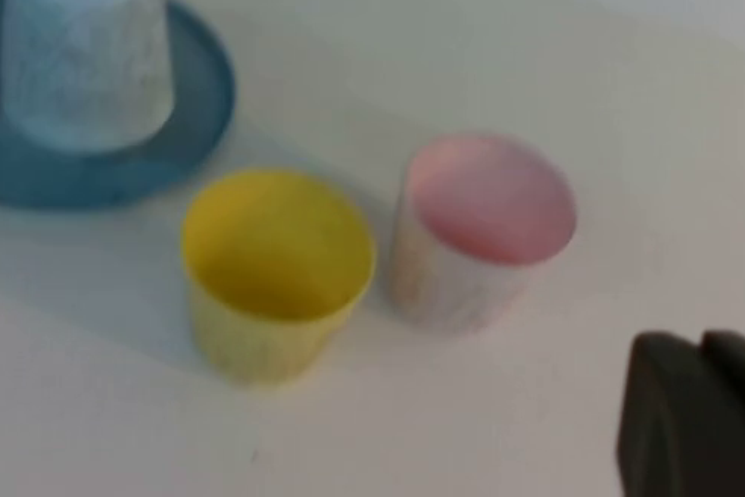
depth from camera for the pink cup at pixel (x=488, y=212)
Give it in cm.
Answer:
The camera is 49.2cm from the pink cup at pixel (x=488, y=212).
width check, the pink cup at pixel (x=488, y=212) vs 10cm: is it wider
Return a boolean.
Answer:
false
